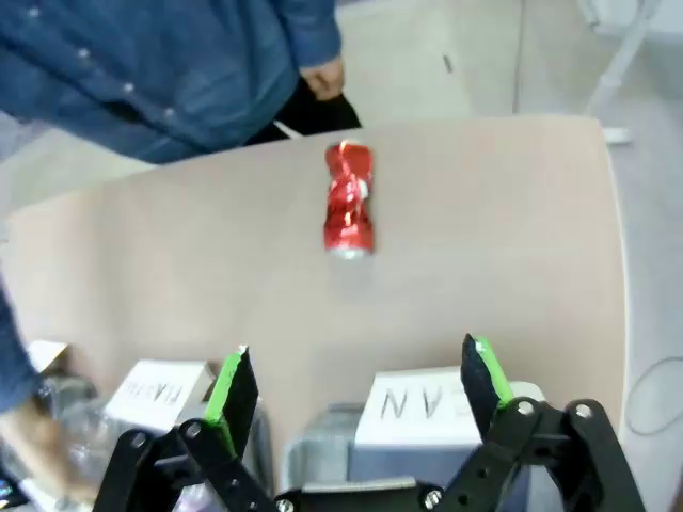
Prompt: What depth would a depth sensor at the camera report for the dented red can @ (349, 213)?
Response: 16.5 in

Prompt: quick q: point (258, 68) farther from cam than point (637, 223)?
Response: No

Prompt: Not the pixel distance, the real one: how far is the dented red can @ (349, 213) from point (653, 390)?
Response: 52.8 in

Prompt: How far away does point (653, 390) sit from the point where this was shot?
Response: 39.4 in

